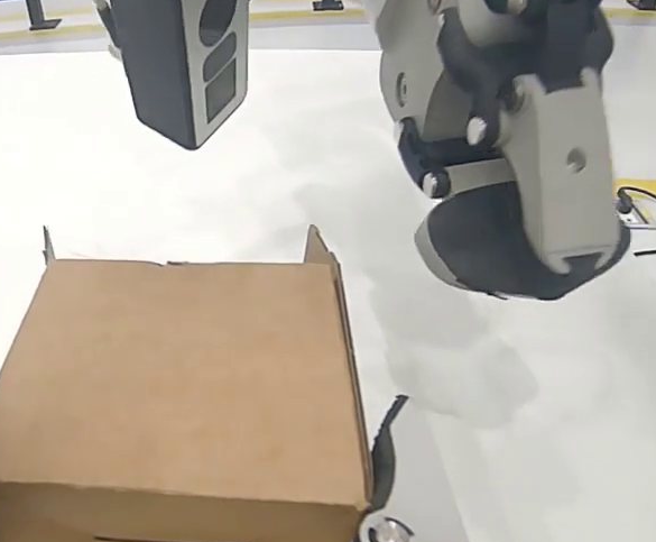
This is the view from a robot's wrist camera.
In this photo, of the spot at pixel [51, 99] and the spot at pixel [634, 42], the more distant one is the spot at pixel [634, 42].
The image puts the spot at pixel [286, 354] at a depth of 126 millimeters.
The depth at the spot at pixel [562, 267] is 177 millimeters.
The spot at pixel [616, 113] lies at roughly 2116 millimeters from the camera.
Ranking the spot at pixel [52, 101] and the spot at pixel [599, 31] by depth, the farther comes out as the spot at pixel [52, 101].
